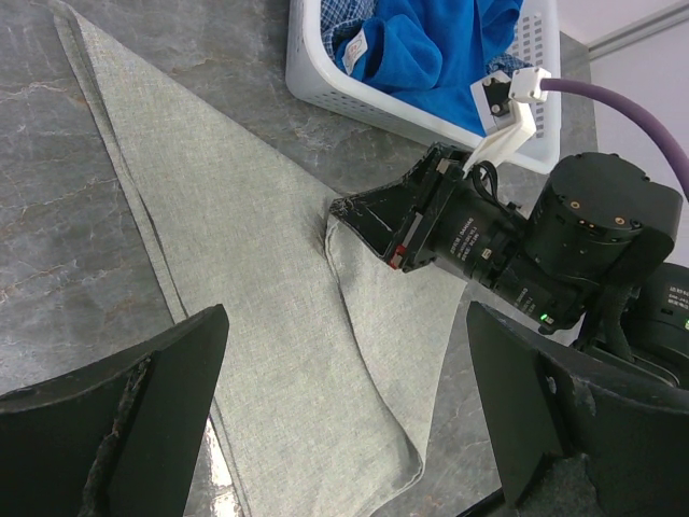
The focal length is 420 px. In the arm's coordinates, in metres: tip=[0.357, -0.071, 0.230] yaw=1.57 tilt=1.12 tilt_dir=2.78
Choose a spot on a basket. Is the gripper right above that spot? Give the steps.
Basket: at (417, 124)
Where the gripper would land: (183, 314)
Gap right in the image: about 0.155 m
Gap up in the image: about 0.155 m
Image right, in the arm's axes = (cos(yaw), sin(yaw)) = (cos(1.57), sin(1.57)) = (0.001, 1.000)
Image up, in the arm's axes = (-sin(yaw), cos(yaw)) = (-1.000, 0.001)
Move = gap right * image right + gap up * image up = 0.155 * (0.001, 1.000) + 0.155 * (-1.000, 0.001) = (-0.155, 0.155) m
Target = tip + move = (0.357, -0.071) + (-0.155, 0.155) = (0.202, 0.084) m
Distance to move = sqrt((-0.155)^2 + 0.155^2) = 0.219 m
Lined up (within 0.02 m)? 0.219 >= 0.02, so no
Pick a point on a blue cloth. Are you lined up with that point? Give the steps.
Blue cloth: at (432, 47)
Where the gripper would land: (183, 314)
Gap right in the image: about 0.186 m
Gap up in the image: about 0.242 m
Image right, in the arm's axes = (cos(yaw), sin(yaw)) = (cos(1.57), sin(1.57)) = (0.001, 1.000)
Image up, in the arm's axes = (-sin(yaw), cos(yaw)) = (-1.000, 0.001)
Move = gap right * image right + gap up * image up = 0.186 * (0.001, 1.000) + 0.242 * (-1.000, 0.001) = (-0.242, 0.186) m
Target = tip + move = (0.357, -0.071) + (-0.242, 0.186) = (0.115, 0.115) m
Distance to move = sqrt((-0.242)^2 + 0.186^2) = 0.305 m
Lined up (within 0.02 m)? 0.305 >= 0.02, so no
